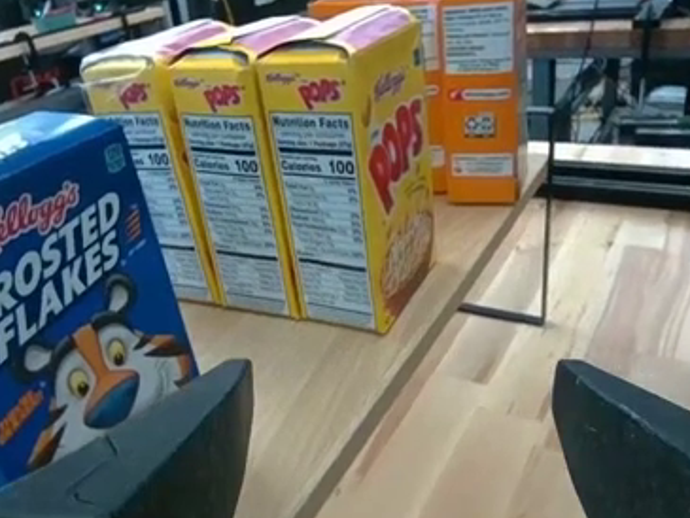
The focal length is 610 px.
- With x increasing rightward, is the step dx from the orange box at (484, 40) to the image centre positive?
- No.
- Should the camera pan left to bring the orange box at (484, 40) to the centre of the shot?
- No.
